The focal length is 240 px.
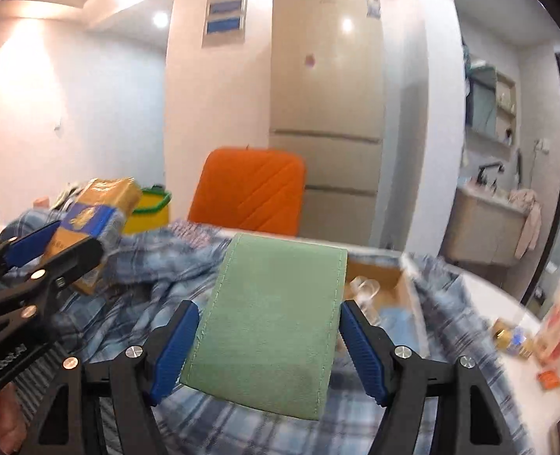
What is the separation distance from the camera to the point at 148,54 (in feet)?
7.544

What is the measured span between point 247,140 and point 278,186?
112.8 centimetres

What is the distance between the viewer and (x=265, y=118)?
4.843ft

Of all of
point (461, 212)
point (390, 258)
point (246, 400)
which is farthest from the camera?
point (461, 212)

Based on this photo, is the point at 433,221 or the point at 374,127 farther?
the point at 433,221

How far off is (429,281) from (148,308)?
1.500 ft

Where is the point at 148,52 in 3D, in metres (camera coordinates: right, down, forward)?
(-1.768, -2.466, 2.289)

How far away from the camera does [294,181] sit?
21.19 inches

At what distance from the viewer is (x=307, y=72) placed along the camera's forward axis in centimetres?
90.5

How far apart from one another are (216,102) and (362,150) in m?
1.073

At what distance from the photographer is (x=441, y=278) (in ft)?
1.198

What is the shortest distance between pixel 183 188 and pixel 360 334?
1.877 metres

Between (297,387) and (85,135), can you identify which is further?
(85,135)

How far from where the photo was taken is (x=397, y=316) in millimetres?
236

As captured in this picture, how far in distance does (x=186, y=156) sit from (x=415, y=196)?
5.088 ft

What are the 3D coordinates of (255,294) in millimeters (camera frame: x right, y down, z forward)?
(-12, 34, 119)

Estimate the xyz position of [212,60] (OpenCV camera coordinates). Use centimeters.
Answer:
(-45.5, -119.2, 135.4)

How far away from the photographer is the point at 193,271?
1.165 feet

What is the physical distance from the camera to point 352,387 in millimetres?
197

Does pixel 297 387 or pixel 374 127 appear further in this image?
pixel 374 127

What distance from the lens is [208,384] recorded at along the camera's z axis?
93 mm

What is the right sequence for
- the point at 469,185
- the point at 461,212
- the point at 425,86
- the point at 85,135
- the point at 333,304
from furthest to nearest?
the point at 85,135 → the point at 469,185 → the point at 461,212 → the point at 425,86 → the point at 333,304

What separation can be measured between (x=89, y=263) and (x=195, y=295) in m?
0.231
